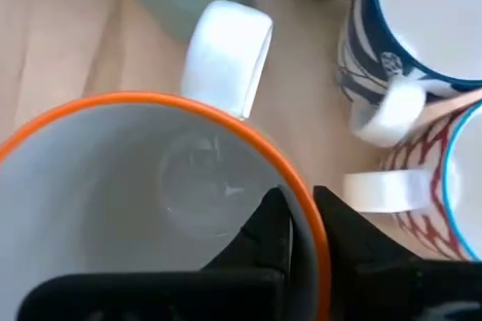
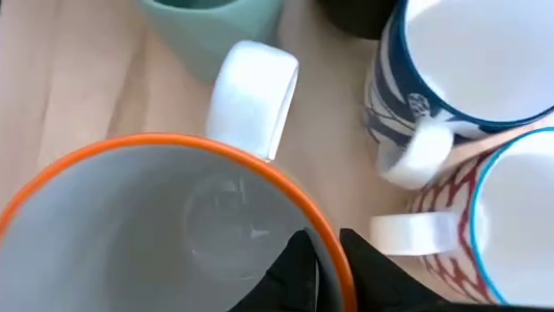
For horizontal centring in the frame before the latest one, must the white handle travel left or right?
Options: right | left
left

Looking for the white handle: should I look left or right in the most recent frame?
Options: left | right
right

